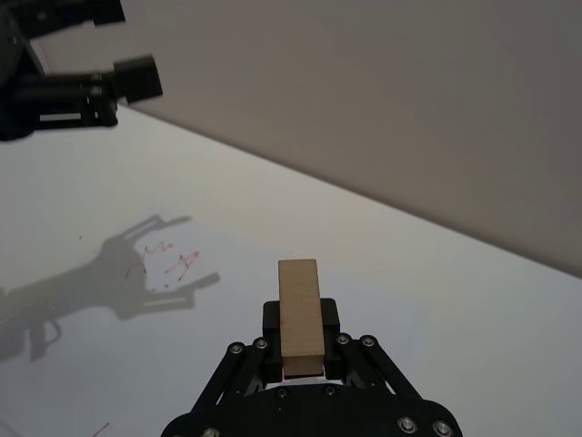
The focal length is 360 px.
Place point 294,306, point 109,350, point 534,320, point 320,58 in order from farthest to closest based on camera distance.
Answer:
point 320,58 > point 534,320 > point 109,350 > point 294,306

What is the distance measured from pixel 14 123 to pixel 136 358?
16.5cm

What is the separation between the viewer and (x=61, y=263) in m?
0.300

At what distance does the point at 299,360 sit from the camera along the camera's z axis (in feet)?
0.477

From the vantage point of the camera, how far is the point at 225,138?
45.1cm

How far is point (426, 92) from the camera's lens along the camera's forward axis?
30.9 centimetres

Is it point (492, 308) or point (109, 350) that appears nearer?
point (109, 350)

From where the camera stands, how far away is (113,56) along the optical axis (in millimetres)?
459

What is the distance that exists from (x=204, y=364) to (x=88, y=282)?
12.3cm

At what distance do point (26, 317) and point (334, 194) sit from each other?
0.288m

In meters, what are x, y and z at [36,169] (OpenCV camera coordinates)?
(-0.273, -0.052, 0.377)

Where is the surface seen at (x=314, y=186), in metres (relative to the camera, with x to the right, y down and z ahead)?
(0.023, -0.035, 0.390)

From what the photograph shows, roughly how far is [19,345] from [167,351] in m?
0.107

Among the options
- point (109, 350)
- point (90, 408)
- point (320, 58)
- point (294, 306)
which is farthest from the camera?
point (320, 58)

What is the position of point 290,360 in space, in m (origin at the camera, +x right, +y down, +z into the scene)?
(-0.001, 0.058, 0.145)

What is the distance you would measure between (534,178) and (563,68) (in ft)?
0.295

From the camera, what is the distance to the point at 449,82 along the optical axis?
11.66 inches

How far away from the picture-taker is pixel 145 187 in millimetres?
367

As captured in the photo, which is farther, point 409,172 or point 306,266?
point 409,172

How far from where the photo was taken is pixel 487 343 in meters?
0.266

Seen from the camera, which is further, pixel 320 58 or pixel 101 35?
pixel 101 35

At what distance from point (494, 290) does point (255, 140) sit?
11.65 inches

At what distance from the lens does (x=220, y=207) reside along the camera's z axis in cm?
35.4
